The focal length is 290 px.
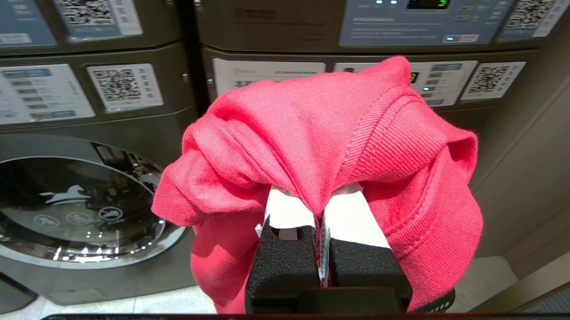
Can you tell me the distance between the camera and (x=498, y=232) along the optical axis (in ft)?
3.788

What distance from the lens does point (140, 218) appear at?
2.678 feet

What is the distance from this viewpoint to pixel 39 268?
0.885m

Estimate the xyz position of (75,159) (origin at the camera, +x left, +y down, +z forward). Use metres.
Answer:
(0.447, -0.001, 0.616)

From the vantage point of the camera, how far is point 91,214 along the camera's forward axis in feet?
2.488

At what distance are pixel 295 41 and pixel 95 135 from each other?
433 mm

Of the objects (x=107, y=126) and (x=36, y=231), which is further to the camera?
(x=36, y=231)

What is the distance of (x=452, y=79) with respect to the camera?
0.575m

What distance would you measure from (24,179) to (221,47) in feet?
1.797

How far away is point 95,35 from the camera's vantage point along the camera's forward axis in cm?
44.5

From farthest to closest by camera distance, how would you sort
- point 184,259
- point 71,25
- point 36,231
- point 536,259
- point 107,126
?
point 536,259, point 184,259, point 36,231, point 107,126, point 71,25

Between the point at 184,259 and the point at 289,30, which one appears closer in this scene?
the point at 289,30

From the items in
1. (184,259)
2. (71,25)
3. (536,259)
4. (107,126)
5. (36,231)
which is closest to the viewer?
(71,25)

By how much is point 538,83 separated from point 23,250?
1.374m

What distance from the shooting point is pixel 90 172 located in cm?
65.7

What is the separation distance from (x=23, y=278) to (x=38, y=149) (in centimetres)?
62.8

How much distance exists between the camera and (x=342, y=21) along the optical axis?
0.458 metres

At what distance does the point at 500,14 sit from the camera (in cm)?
48.6

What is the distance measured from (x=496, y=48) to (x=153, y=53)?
62.4 cm

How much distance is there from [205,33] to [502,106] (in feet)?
2.215

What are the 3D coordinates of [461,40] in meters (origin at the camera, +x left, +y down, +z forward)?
(-0.314, -0.213, 0.511)

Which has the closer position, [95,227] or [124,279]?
[95,227]

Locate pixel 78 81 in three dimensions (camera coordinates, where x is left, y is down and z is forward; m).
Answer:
(0.350, -0.133, 0.488)
